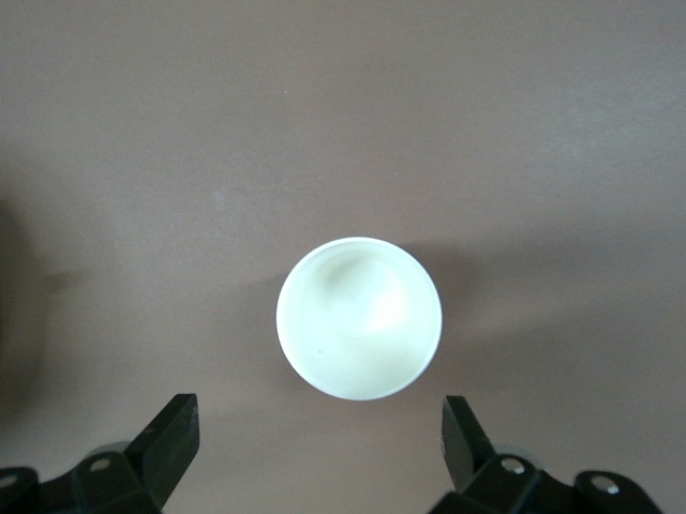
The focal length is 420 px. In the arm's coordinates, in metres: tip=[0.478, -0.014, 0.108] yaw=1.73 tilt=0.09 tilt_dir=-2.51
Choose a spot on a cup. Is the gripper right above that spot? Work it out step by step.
Cup: at (360, 318)
Spot straight below the gripper: (326, 394)
Offset right in the picture ≈ 0.016 m
Offset up in the picture ≈ 0.023 m
Picture right, in the arm's axes = (cos(yaw), sin(yaw)) = (cos(1.73), sin(1.73)) = (-0.159, 0.987)
Picture up, in the arm's axes = (-sin(yaw), cos(yaw)) = (-0.987, -0.159)
Move = offset right × picture right + offset up × picture up = 0.016 × (-0.159, 0.987) + 0.023 × (-0.987, -0.159) = (-0.025, 0.012) m
Target = tip + move = (0.478, -0.014) + (-0.025, 0.012) = (0.453, -0.002) m
Length of the move = √((-0.025)² + 0.012²) = 0.028 m
Lined up (within 0.02 m)? 0.028 ≥ 0.02, so no
